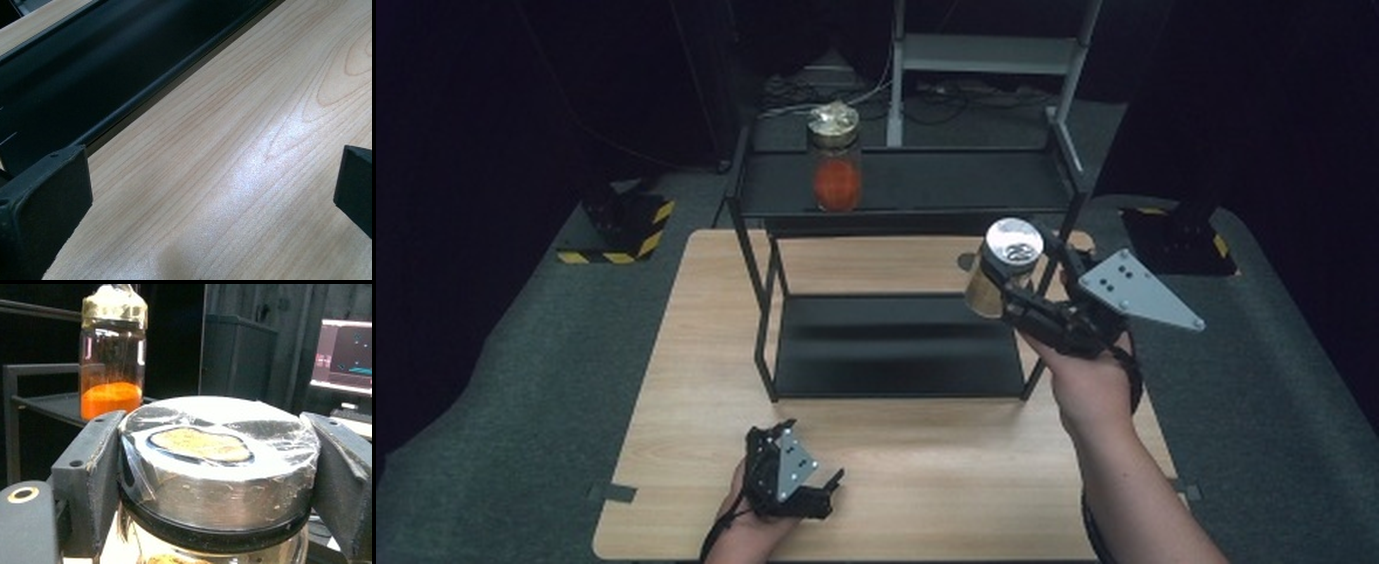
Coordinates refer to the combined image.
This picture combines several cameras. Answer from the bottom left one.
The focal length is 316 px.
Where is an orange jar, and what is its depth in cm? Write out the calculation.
Position in the image: (112, 352)
Opposite edges: (80, 350), (145, 350)
Apparent size = 145 - 80 = 65 px
True size ≈ 5.5 cm
Depth = focal length × true size / apparent size = 316 × 5.5 / 65 = 26.7 cm
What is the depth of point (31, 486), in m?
0.071
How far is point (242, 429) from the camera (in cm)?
9.4
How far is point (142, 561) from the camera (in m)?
0.081
